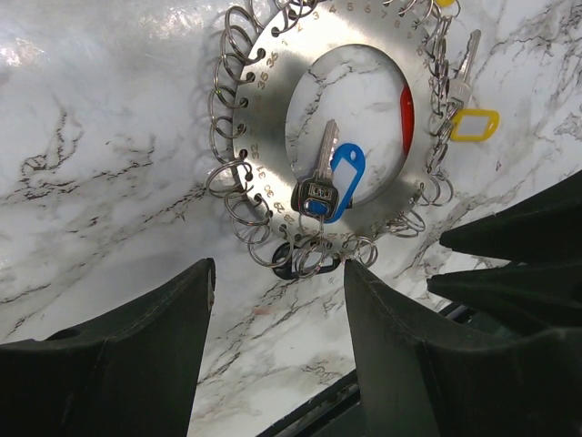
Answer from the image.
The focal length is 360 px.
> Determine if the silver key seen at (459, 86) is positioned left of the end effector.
no
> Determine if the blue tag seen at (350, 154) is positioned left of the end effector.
no
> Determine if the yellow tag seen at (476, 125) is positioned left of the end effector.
no
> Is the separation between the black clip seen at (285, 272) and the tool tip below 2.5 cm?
no
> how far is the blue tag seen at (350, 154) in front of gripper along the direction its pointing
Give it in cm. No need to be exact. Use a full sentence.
In the pointing direction, the distance still to close between the jaws and the blue tag seen at (350, 154) is 8 cm.
